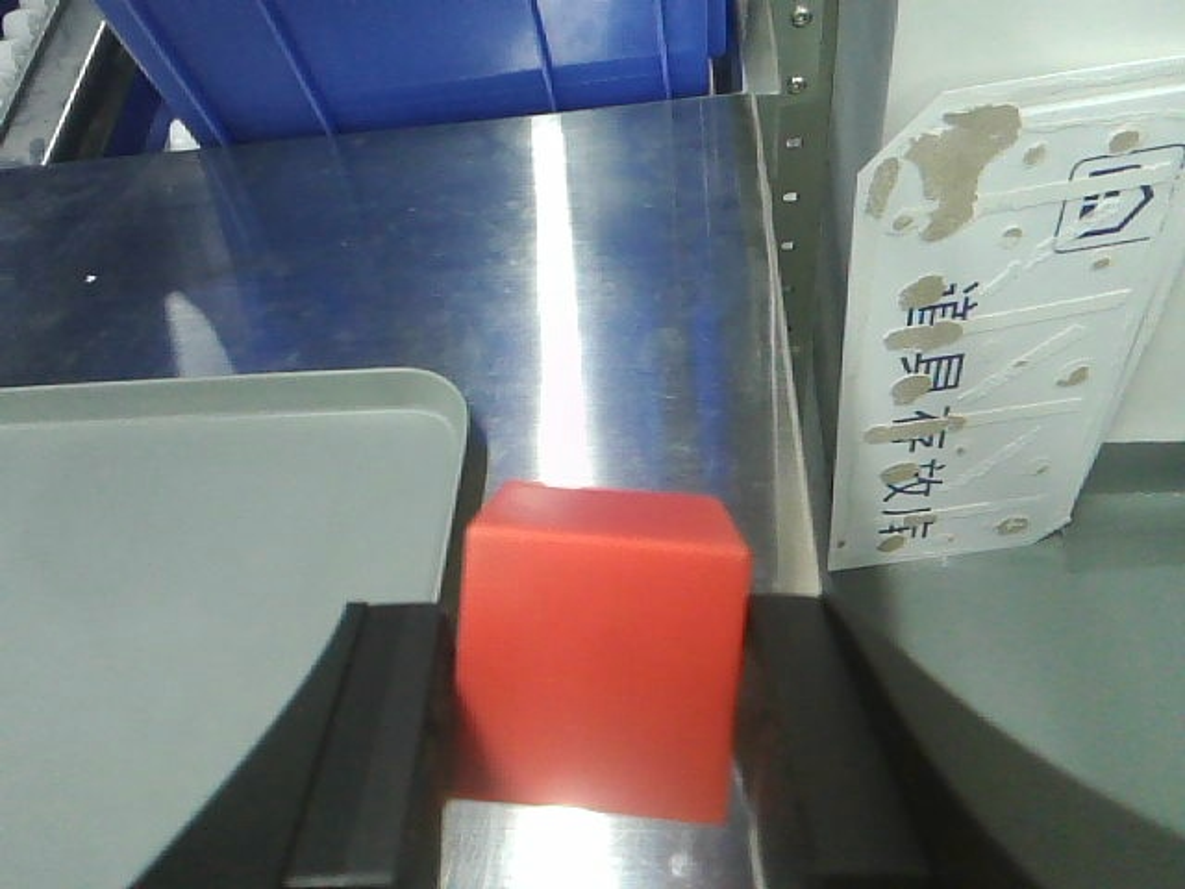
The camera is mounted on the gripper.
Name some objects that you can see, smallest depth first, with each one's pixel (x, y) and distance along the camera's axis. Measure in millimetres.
gray plastic tray: [178, 556]; 353 mm
blue plastic bin: [234, 71]; 522 mm
white sign board: [1017, 252]; 820 mm

